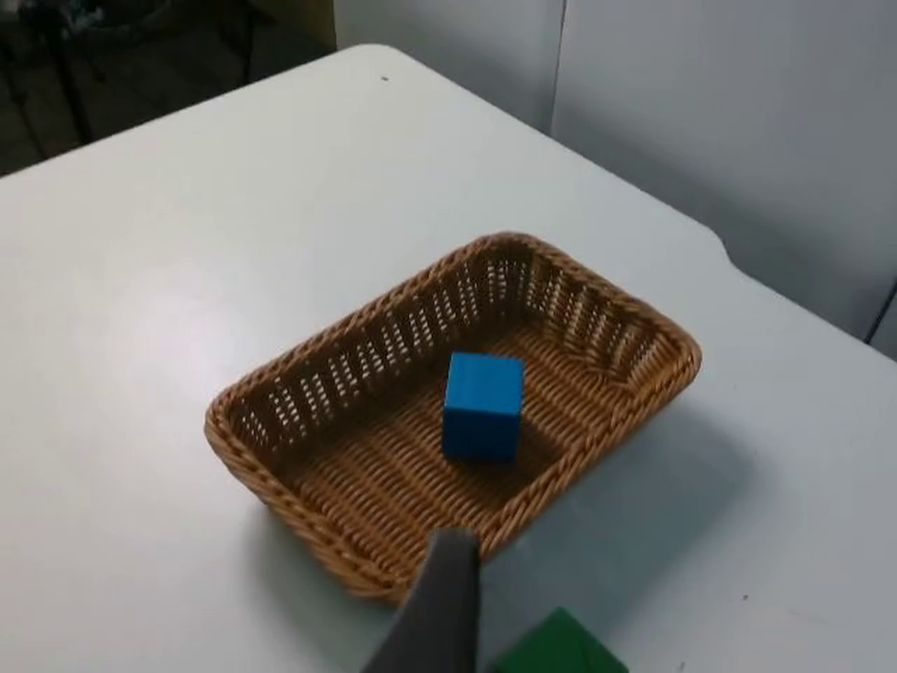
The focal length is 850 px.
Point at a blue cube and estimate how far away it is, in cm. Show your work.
Position in the image: (484, 407)
Endpoints: (478, 460), (487, 354)
Size in the image = sqrt((487 - 478)**2 + (460 - 354)**2) = 106 px
Actual size ~ 7.2 cm
Distance from the camera = focal length * actual size / size in the image = 850 * 7.2 / 106 = 57.7 cm
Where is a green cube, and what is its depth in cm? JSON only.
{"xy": [561, 649], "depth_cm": 44.4}
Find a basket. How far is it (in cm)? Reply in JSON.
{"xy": [226, 422], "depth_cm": 52.0}
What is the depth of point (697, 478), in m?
0.59
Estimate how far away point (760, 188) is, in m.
0.78
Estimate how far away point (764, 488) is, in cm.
58.6
